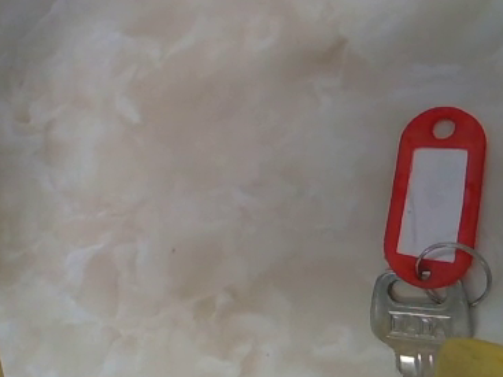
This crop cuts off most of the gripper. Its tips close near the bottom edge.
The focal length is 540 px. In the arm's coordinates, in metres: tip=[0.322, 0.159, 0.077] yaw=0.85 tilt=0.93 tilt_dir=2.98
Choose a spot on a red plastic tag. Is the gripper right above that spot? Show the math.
Red plastic tag: pixel (437, 195)
Spot straight below the gripper: (360, 350)
Error right in the picture ≈ 0.025 m
Error up in the picture ≈ 0.040 m
Picture right, in the arm's axes = (cos(yaw), sin(yaw)) = (cos(0.85), sin(0.85)) = (0.660, 0.751)
Picture up, in the arm's axes = (-sin(yaw), cos(yaw)) = (-0.751, 0.660)
Move = error right × picture right + error up × picture up = 0.025 × (0.660, 0.751) + 0.040 × (-0.751, 0.660) = (-0.014, 0.045) m
Target = tip + move = (0.322, 0.159) + (-0.014, 0.045) = (0.308, 0.204) m
Distance to move = √((-0.014)² + 0.045²) = 0.047 m
Lined up (within 0.02 m)? 0.047 ≥ 0.02, so no
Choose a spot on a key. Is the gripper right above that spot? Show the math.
Key: pixel (411, 348)
Spot straight below the gripper: (360, 350)
Error right in the picture ≈ 0.014 m
Error up in the picture ≈ 0.001 m
Picture right, in the arm's axes = (cos(yaw), sin(yaw)) = (cos(0.85), sin(0.85)) = (0.660, 0.751)
Picture up, in the arm's axes = (-sin(yaw), cos(yaw)) = (-0.751, 0.660)
Move = error right × picture right + error up × picture up = 0.014 × (0.660, 0.751) + 0.001 × (-0.751, 0.660) = (0.008, 0.011) m
Target = tip + move = (0.322, 0.159) + (0.008, 0.011) = (0.330, 0.170) m
Distance to move = √(0.008² + 0.011²) = 0.014 m
Lined up (within 0.02 m)? 0.014 < 0.02, so yes
